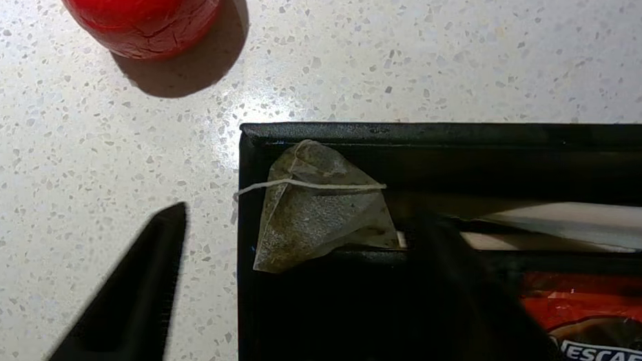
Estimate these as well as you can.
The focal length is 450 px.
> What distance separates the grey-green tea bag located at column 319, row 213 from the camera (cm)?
12.7 cm
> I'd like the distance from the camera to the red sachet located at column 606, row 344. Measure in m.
0.154 m
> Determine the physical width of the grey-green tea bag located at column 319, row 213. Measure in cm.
3.6 cm
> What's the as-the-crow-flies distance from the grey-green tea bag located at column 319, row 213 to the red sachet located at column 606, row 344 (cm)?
11.6 cm
